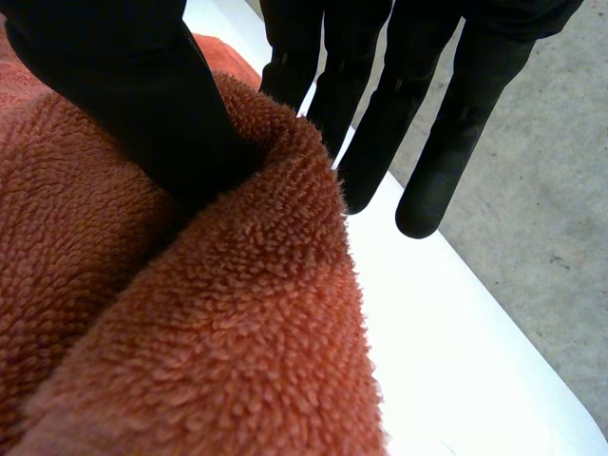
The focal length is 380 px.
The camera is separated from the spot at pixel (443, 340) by 14.8 in.
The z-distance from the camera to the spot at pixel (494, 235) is 23.0 in.
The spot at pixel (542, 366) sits 21.3 in from the camera.
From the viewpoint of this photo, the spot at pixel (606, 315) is 20.8 in away.
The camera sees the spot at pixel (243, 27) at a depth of 24.6 in.
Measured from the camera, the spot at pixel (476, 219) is 23.4 in away.
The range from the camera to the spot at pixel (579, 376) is 21.7 in.
